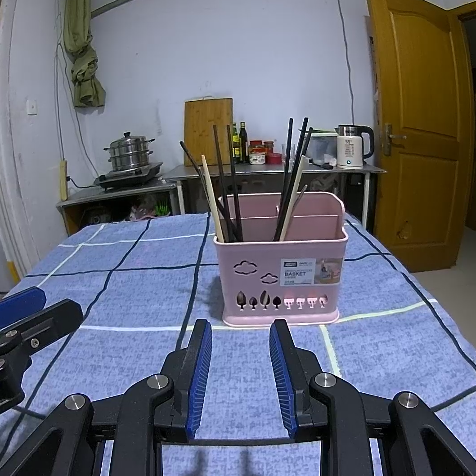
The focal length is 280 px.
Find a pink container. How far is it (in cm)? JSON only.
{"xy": [291, 279], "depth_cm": 30.1}
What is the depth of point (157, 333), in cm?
32.5
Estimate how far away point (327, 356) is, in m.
0.271
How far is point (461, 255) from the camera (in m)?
1.827
